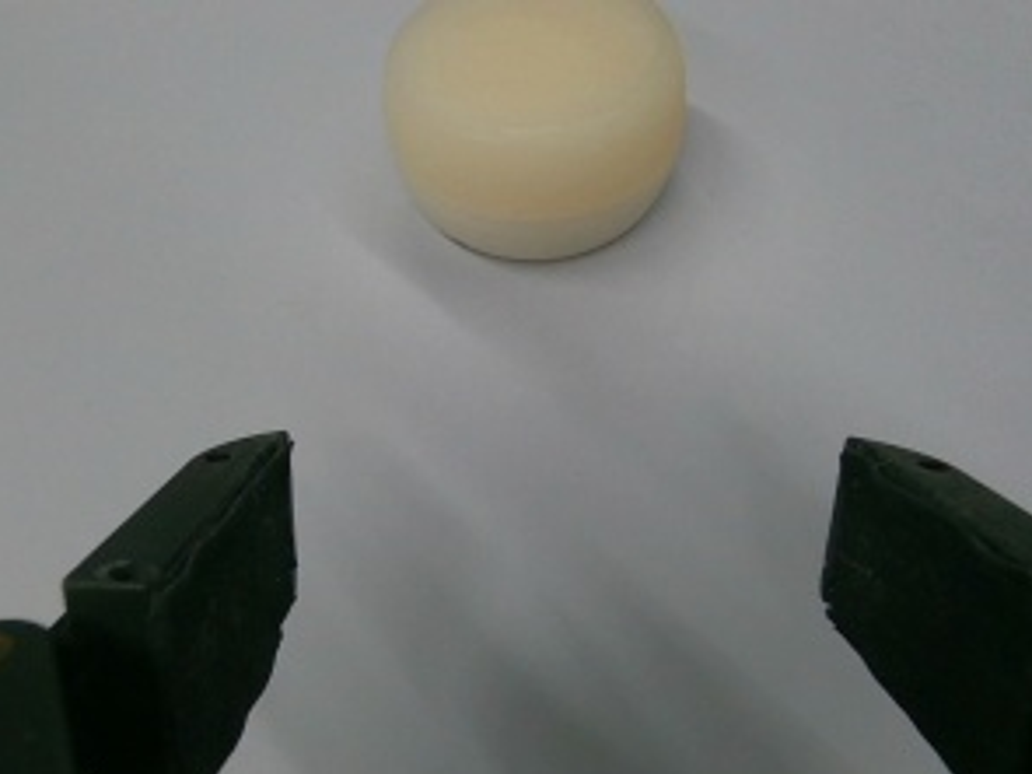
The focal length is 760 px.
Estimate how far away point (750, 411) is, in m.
0.149
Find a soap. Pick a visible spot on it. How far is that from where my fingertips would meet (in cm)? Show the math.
Where the fingertips would meet: pixel (545, 464), depth: about 11.2 cm
Soap: pixel (536, 120), depth: about 14.8 cm
Forward = object depth - fingertip depth = 14.8 - 11.2 = 3.6 cm
Right of the fingertips: about 0.1 cm
Down from the fingertips: about -6.5 cm
Straight-line distance = sqrt(forward^2 + right^2 + down^2) = sqrt(3.6^2 + 0.1^2 + (-6.5)^2) = 7.4 cm
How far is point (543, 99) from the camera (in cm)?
14.9
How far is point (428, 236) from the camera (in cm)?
17.6
